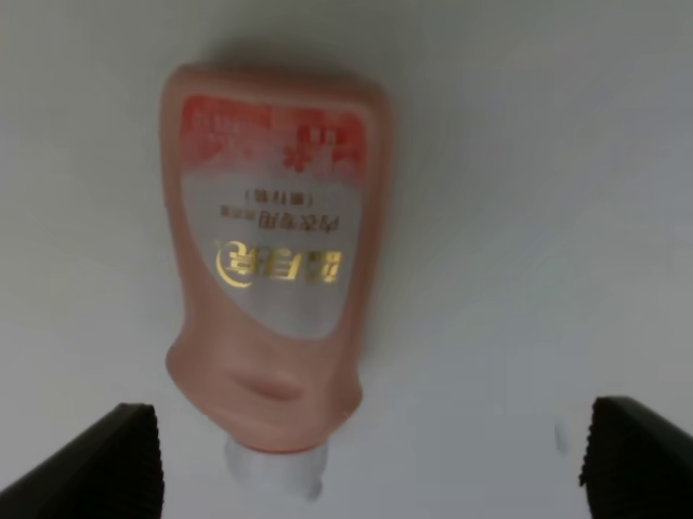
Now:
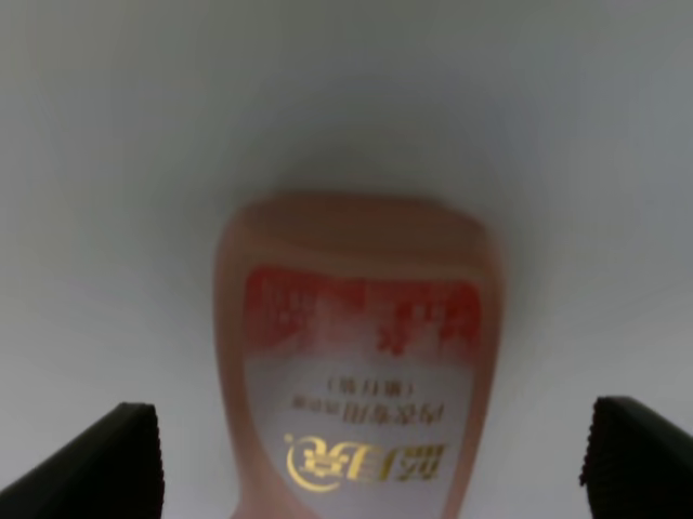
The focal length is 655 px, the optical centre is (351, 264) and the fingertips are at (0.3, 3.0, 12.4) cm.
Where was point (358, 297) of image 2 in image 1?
[266, 120]
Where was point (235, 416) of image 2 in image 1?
[176, 229]
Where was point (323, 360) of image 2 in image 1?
[241, 174]
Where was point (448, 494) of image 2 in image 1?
[347, 298]
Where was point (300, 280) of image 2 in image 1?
[221, 106]
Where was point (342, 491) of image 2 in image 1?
[260, 287]
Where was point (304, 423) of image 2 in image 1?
[229, 229]
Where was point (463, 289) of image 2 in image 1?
[350, 117]
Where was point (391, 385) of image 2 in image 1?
[295, 196]
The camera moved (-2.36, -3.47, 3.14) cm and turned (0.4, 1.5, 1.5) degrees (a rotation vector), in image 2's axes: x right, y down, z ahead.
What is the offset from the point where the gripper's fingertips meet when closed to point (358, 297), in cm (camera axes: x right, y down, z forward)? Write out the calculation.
Match in image 1: (266, 120)
Lens distortion: small
Corrected for the turn = (266, 120) rotated by (-0.4, -1.5, -1.5) degrees = (245, 127)
Disparity in y = 127 - 297 = -170 px
Pixels from centre = 127 - 264 = -137 px
Depth = (focal length * move down - pixels from centre * move ahead) / disparity = (655 * (-3.47) - (-137) * 3.14) / (-170) = (-2272.85 - (-430.18)) / (-170) = -1842.67 / (-170) = 10.8 cm
Right of the camera = (x - centre x) * depth / focal length = (358 - 351) * 10.8 / 655 = 0.1 cm
Down from the camera = (y - centre y) * depth / focal length = (297 - 264) * 10.8 / 655 = 0.5 cm
From the fingertips = (right, down, depth) - fingertips = (0.1, 0.5, 10.8) - (0.3, 3.0, 12.4) = (-0.2, -2.5, -1.6) cm
Would closing now pinch that exact spot? no
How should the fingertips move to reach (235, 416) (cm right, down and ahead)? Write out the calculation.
Match in image 1: (176, 229)
Lens distortion: small
Corrected for the turn = (176, 229) rotated by (-0.4, -1.5, -1.5) degrees = (157, 238)
Disparity in y = 238 - 416 = -178 px
Pixels from centre = 238 - 264 = -26 px
Depth = (focal length * move down - pixels from centre * move ahead) / disparity = (655 * (-3.47) - (-26) * 3.14) / (-178) = (-2272.85 - (-81.64)) / (-178) = -2191.21 / (-178) = 12.3 cm
Right of the camera = (x - centre x) * depth / focal length = (235 - 351) * 12.3 / 655 = -2.2 cm
Down from the camera = (y - centre y) * depth / focal length = (416 - 264) * 12.3 / 655 = 2.9 cm
From the fingertips = (right, down, depth) - fingertips = (-2.2, 2.9, 12.3) - (0.3, 3.0, 12.4) = (-2.5, -0.1, -0.1) cm
Would closing now pinch that exact spot? maybe
